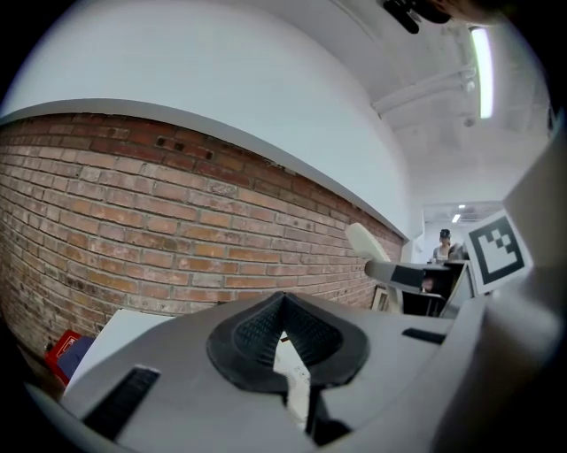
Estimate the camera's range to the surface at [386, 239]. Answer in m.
1.446
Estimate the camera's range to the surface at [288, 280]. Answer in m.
0.645
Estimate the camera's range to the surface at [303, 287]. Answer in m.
0.699
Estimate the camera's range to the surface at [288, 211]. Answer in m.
0.644
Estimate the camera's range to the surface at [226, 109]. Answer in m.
0.337
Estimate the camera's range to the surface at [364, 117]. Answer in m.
0.935
